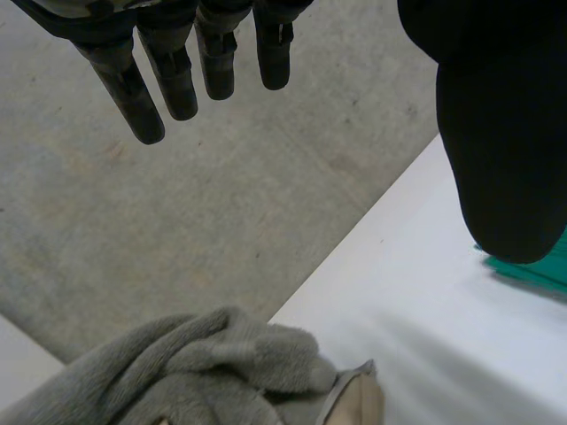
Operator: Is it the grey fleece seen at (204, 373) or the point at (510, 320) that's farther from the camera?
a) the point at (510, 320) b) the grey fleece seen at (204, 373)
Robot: b) the grey fleece seen at (204, 373)
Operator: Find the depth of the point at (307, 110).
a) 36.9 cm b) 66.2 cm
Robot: b) 66.2 cm
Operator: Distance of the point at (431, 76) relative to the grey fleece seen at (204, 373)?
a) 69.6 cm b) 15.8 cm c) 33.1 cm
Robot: a) 69.6 cm
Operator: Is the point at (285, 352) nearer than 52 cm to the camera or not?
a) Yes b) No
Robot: a) Yes
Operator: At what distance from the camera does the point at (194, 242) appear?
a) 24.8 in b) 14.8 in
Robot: a) 24.8 in
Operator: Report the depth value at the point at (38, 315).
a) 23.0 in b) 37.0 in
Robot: a) 23.0 in
